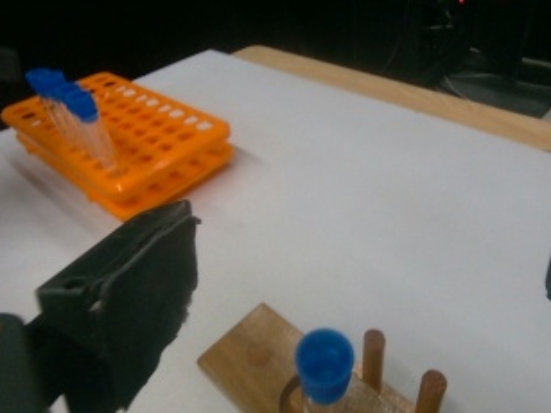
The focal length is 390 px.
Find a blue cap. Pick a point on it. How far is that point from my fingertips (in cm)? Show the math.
Where the fingertips would meet: pixel (362, 219), depth ≈ 11.2 cm
Blue cap: pixel (325, 354), depth ≈ 10.8 cm
Forward = object depth - fingertip depth = 10.8 - 11.2 = -0.4 cm
Right of the fingertips ≈ -1.0 cm
Down from the fingertips ≈ 3.7 cm
Total distance = sqrt(forward^2 + right^2 + down^2) = sqrt((-0.4)^2 + (-1.0)^2 + 3.7^2) = 3.9 cm
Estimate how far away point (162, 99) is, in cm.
41.2
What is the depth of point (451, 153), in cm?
39.2
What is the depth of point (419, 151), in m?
0.399
